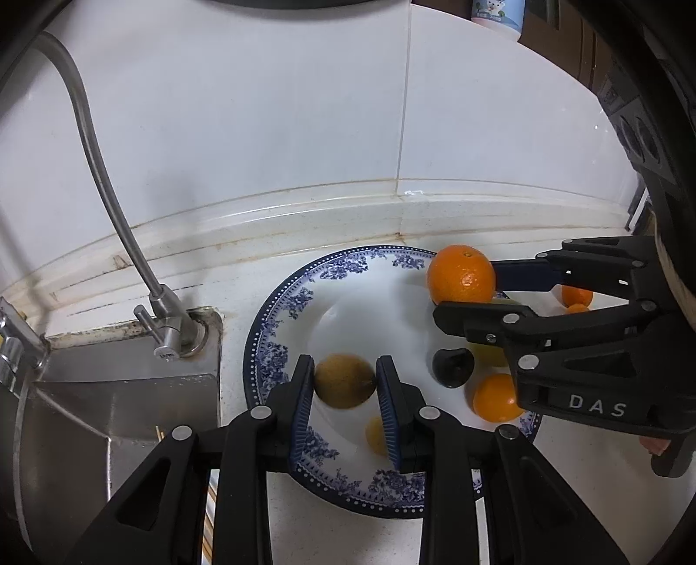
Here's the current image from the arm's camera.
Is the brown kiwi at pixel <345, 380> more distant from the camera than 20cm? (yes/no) no
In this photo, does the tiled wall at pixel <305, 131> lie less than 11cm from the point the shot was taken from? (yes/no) no
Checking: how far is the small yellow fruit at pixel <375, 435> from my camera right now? 12.8cm
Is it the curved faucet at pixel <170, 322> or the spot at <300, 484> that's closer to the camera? the spot at <300, 484>
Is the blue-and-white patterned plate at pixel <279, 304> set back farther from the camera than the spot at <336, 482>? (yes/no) yes
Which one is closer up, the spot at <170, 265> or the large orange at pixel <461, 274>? the large orange at pixel <461, 274>
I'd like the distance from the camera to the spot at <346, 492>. 11.1cm
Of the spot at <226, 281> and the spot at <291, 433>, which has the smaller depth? the spot at <291, 433>
